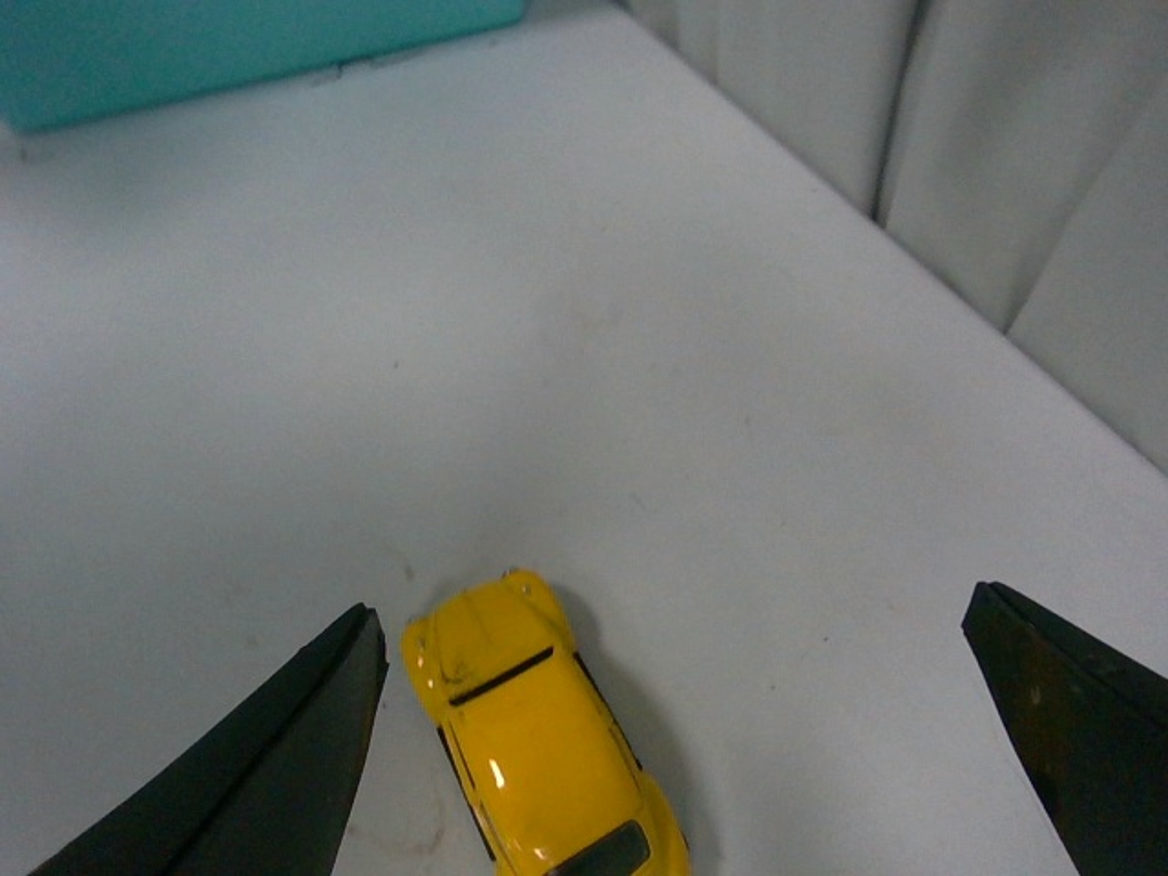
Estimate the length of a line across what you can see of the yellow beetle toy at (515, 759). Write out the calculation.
Actual size: about 4.1 cm
Edge pixels: (460, 784), (614, 716)
Apparent size = sqrt((614 - 460)^2 + (784 - 716)^2) = 168 px
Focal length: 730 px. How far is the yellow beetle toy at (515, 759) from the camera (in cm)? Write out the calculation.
Depth = focal length * actual size / apparent size = 730 * 4.1 / 168 = 17.8 cm
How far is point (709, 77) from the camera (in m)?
0.425
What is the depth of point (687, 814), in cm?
19.8
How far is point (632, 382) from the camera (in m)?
0.293
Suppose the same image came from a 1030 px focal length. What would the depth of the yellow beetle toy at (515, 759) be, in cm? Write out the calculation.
Depth = focal length * actual size / apparent size = 1030 * 4.1 / 168 = 25.1 cm
